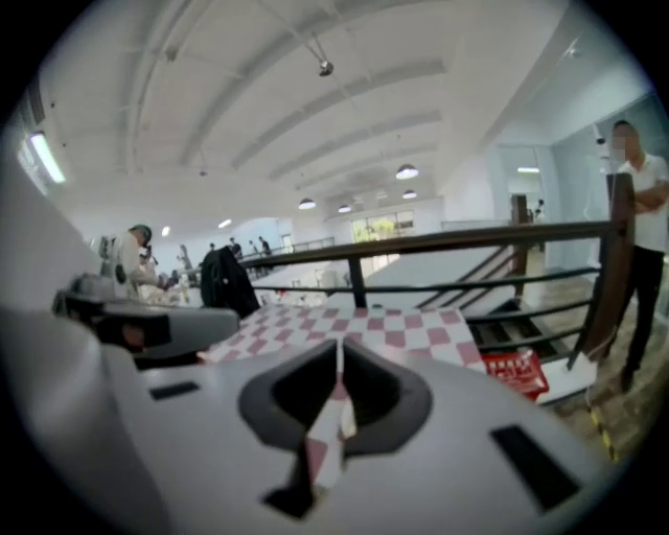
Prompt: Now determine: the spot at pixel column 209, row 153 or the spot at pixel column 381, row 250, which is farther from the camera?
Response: the spot at pixel column 209, row 153

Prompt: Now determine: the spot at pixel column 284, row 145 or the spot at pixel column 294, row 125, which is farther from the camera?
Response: the spot at pixel column 284, row 145

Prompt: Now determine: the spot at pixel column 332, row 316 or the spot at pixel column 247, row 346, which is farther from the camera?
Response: the spot at pixel column 332, row 316

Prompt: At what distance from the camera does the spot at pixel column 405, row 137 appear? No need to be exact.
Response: 3.2 metres

